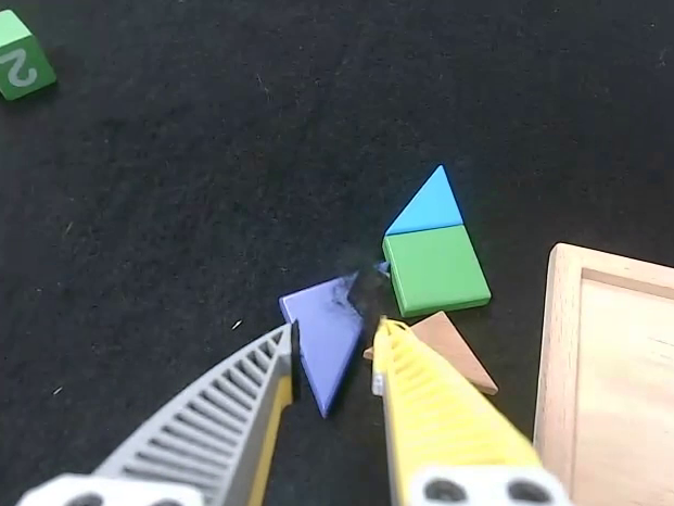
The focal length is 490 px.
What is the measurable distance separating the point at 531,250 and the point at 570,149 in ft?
0.20

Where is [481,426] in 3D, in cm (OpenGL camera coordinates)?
(2.6, -3.2, -9.2)

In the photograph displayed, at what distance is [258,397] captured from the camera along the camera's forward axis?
0.10 meters

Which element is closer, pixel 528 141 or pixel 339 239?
pixel 339 239

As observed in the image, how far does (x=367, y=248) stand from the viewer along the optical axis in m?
0.21

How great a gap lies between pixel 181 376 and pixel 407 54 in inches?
7.91

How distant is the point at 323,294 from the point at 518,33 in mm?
197

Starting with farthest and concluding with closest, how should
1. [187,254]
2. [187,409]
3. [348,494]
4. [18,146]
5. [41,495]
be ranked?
[18,146]
[187,254]
[348,494]
[187,409]
[41,495]

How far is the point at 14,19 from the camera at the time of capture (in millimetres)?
241

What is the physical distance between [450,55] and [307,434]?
0.21 metres

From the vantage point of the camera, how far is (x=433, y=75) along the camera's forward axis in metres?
0.26

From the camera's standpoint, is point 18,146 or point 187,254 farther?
point 18,146

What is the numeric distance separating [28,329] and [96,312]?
0.082 ft

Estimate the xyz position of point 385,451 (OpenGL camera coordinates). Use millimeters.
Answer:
(16, -67, -168)

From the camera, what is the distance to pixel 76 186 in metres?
0.22

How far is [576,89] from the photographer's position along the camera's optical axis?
25.6 cm

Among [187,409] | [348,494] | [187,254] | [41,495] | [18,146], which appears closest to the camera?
[41,495]

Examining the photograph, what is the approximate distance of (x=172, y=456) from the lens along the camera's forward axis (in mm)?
83

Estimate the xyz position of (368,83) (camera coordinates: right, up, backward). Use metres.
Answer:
(0.016, 0.088, -0.258)

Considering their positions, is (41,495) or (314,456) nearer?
(41,495)

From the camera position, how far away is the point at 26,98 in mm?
249

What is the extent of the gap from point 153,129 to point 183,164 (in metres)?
0.03

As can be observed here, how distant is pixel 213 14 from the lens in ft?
0.94
